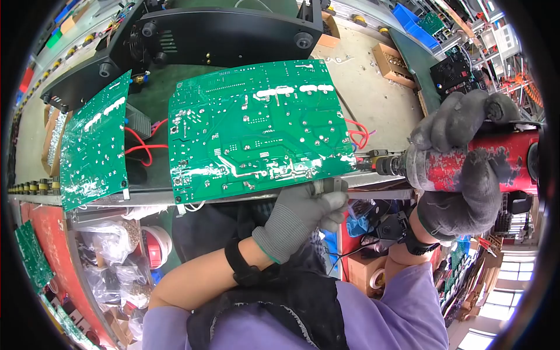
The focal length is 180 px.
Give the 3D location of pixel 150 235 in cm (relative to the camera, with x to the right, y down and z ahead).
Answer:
(-67.8, 34.7, 72.5)

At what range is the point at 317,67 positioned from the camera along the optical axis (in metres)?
0.221

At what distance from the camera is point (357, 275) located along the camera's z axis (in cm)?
72.0

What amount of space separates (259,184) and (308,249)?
24.0 cm

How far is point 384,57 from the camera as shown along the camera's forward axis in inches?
17.77

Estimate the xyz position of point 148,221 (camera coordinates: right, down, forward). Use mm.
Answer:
(-809, 322, 872)

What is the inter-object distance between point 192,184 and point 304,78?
197mm

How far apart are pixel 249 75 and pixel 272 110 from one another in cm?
6.2

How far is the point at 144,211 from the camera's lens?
51.5 centimetres

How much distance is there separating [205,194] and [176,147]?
0.070 meters

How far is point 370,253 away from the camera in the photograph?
65.9 centimetres

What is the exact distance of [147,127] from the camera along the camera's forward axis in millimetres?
211

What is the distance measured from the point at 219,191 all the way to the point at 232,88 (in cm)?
13.1

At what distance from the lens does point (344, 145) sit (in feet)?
0.691

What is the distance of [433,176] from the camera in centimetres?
8.8

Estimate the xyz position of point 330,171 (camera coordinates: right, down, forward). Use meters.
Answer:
(0.062, 0.001, 0.206)

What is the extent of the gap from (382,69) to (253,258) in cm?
67.4

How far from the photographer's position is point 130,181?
0.217m
